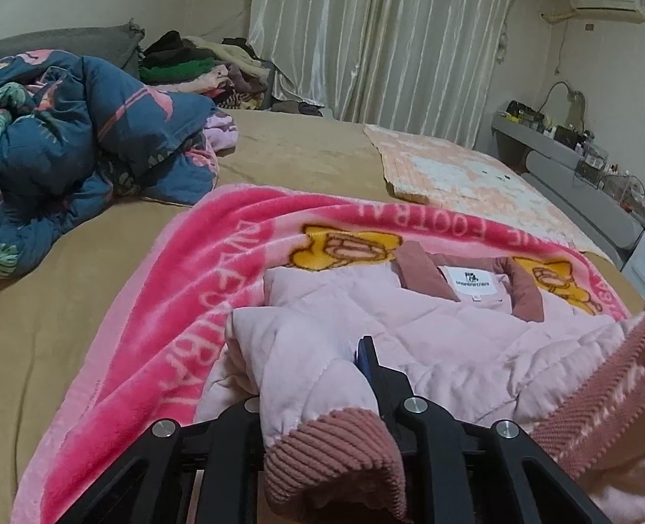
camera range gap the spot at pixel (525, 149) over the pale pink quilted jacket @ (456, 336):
68 inches
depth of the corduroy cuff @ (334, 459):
2 inches
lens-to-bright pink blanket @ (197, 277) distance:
14 inches
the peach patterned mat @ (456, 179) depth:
34 inches
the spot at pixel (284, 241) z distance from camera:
17 inches
